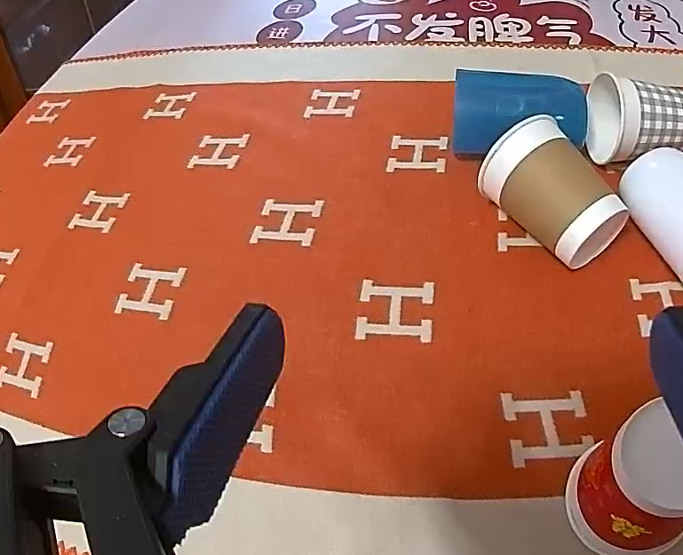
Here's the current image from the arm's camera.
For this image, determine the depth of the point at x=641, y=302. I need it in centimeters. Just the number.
32.8
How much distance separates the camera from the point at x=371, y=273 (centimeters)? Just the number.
38.2
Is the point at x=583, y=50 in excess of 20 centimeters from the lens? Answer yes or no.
yes
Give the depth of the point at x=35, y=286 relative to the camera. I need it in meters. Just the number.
0.415
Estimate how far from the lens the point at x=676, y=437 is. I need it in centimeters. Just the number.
19.7
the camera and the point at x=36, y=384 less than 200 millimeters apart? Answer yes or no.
no
